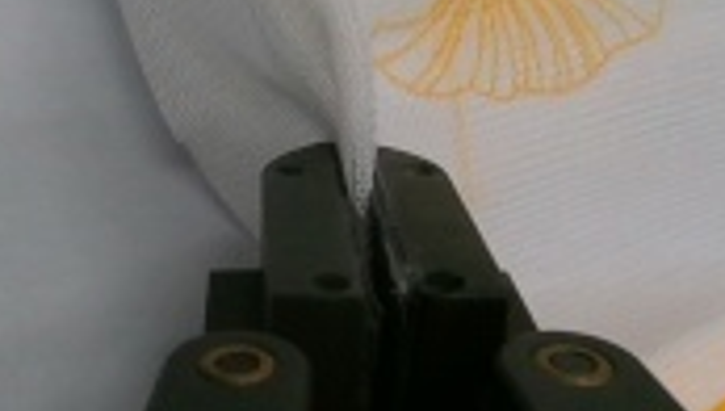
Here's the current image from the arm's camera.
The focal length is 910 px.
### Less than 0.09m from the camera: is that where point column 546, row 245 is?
No.

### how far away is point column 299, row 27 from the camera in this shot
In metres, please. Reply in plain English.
It's 0.111m away.

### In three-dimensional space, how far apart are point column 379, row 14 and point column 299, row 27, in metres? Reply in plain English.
They're about 0.042m apart.

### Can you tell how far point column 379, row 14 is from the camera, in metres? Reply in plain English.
Estimated at 0.150m.

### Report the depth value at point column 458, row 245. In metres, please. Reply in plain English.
Approximately 0.090m.

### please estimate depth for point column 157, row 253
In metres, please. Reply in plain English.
Point column 157, row 253 sits about 0.114m away.

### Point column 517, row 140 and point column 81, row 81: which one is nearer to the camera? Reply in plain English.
Point column 81, row 81, it seems.

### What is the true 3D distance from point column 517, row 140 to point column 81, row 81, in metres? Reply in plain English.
I get 0.075m.

